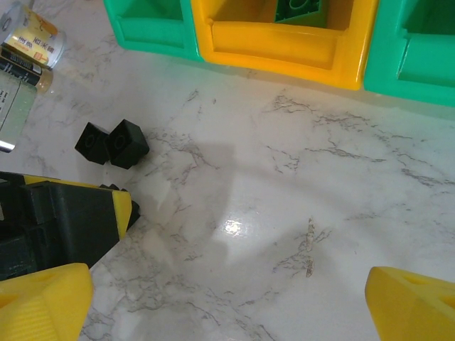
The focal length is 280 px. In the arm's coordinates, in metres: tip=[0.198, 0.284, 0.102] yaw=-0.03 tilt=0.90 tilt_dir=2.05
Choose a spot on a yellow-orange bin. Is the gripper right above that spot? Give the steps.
Yellow-orange bin: at (237, 32)
Spot straight below the gripper: (307, 275)
Gap right in the picture ≈ -0.017 m
Gap up in the picture ≈ 0.147 m
Picture right, in the arm's axes = (cos(yaw), sin(yaw)) = (cos(-0.03), sin(-0.03)) = (1.000, -0.030)
Picture up, in the arm's axes = (-sin(yaw), cos(yaw)) = (0.030, 1.000)
Move = gap right · picture right + gap up · picture up = -0.017 · (1.000, -0.030) + 0.147 · (0.030, 1.000) = (-0.013, 0.148) m
Target = tip + move = (0.198, 0.284) + (-0.013, 0.148) = (0.185, 0.432) m
Distance to move = √((-0.013)² + 0.148²) = 0.149 m
Lined up (within 0.02 m)? 0.149 ≥ 0.02, so no
